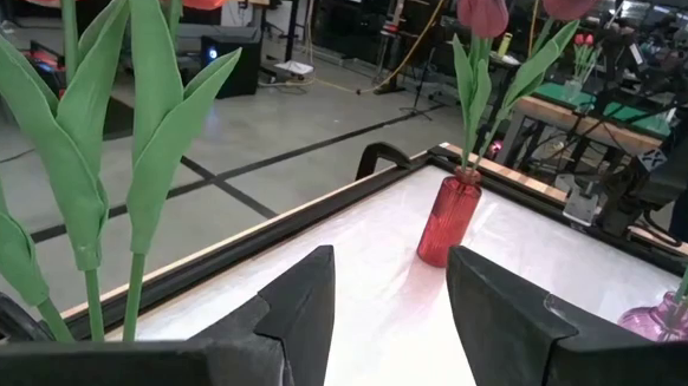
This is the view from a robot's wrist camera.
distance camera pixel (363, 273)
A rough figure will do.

The camera is separated from pixel (363, 273) by 47 cm.

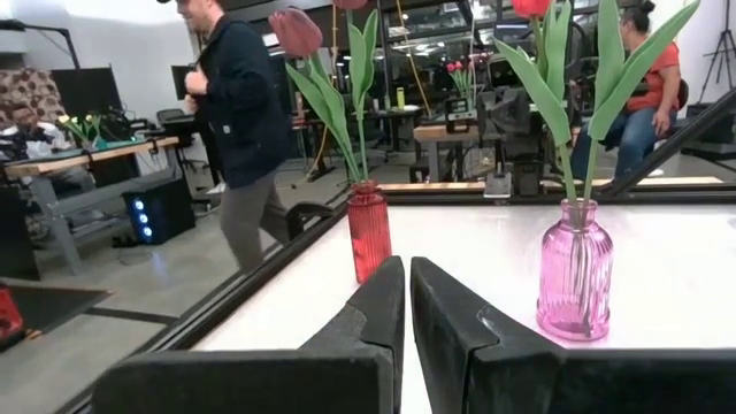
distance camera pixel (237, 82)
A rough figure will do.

The camera is separated from pixel (237, 82) by 131 cm.

